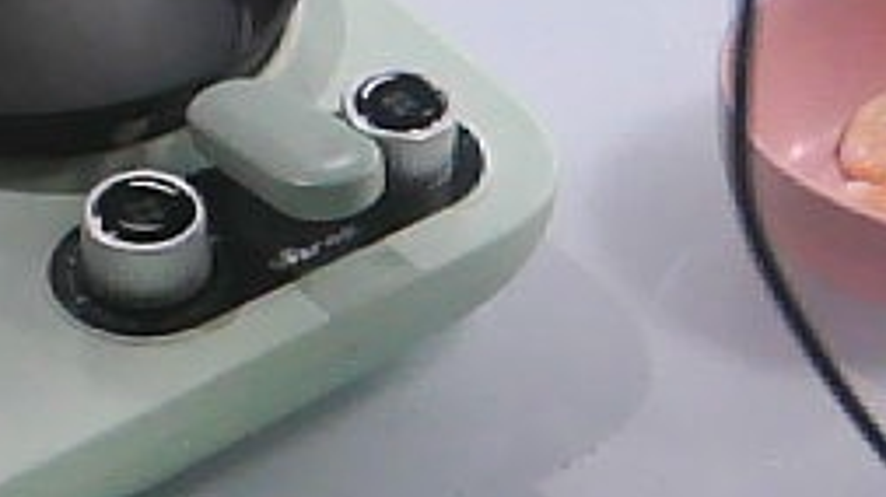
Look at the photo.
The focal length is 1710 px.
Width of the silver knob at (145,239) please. 1.3 in
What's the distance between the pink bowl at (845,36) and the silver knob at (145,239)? 10.5 in
